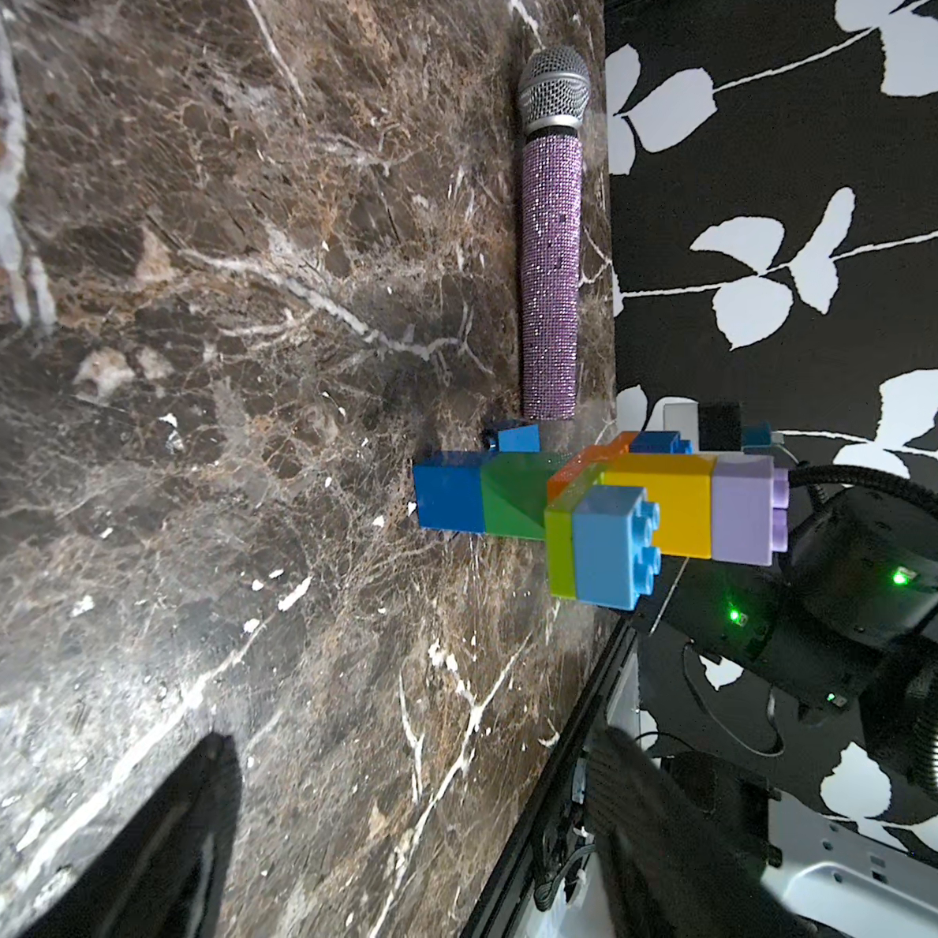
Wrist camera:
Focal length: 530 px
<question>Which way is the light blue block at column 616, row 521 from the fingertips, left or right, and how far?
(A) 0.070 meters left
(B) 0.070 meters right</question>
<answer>B</answer>
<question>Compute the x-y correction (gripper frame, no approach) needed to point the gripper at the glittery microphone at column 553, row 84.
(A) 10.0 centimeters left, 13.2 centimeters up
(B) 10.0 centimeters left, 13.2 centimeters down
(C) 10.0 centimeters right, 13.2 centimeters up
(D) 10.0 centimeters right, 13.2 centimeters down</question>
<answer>C</answer>
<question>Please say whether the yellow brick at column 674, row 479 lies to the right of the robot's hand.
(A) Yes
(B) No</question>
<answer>A</answer>
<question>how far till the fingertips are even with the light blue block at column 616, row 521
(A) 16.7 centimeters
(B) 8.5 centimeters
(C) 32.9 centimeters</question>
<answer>B</answer>
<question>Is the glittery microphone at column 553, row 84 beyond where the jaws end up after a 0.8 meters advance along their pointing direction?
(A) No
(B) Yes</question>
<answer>A</answer>
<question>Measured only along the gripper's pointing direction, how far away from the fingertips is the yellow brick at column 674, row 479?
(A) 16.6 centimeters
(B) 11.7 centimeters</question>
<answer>B</answer>
